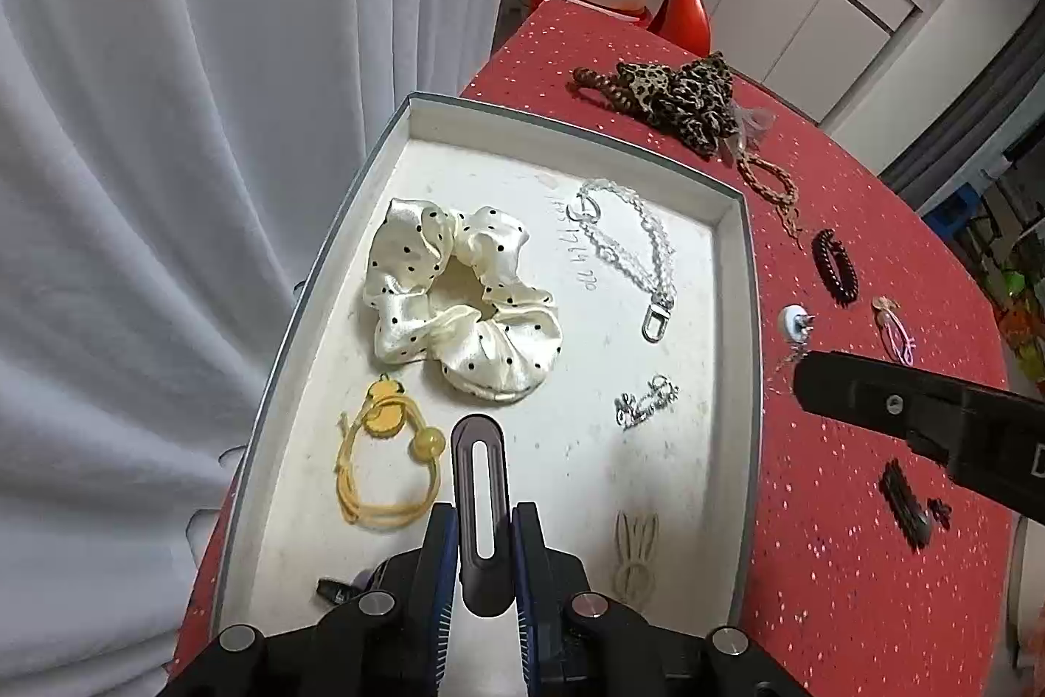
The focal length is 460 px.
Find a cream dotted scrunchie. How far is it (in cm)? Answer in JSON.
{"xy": [503, 357], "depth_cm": 18.7}
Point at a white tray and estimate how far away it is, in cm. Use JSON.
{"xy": [687, 467], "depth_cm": 20.7}
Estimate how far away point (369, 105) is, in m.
0.486
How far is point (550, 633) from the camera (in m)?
0.074
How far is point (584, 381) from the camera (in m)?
0.210
